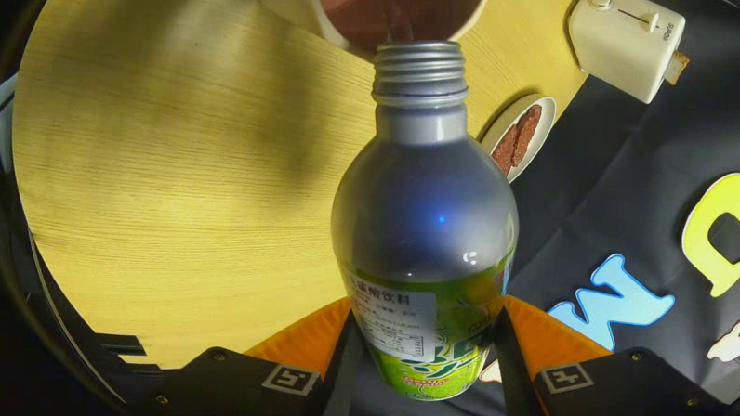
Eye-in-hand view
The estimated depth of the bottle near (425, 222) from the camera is 3.1 inches.
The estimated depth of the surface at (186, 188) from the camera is 9.8 inches.
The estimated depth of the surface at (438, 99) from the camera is 2.9 inches.
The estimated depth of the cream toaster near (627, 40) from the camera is 9.6 inches.
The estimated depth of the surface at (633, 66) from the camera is 10.8 inches.
